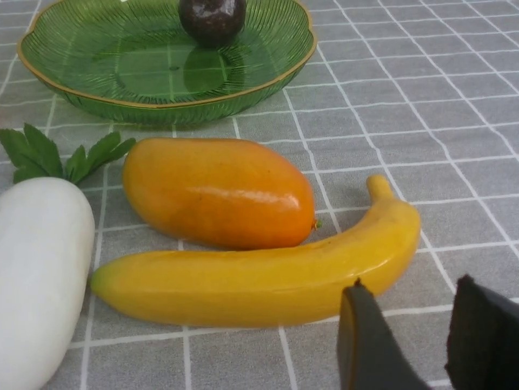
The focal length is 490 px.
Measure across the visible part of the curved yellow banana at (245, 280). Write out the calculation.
Physical size: about 16.0 cm
Edge pixels: (133, 317), (420, 223)
Apparent size = sqrt((420 - 133)^2 + (317 - 223)^2) = 302 px
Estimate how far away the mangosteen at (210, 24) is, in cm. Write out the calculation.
Physical size: about 5.8 cm
Edge pixels: (181, 24), (244, 24)
Apparent size = 244 - 181 = 63 px
Depth = focal length * physical size / apparent size = 490 * 5.8 / 63 = 45.1 cm
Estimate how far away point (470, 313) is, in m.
0.105
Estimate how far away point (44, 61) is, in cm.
41.4
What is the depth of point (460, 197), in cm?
32.1
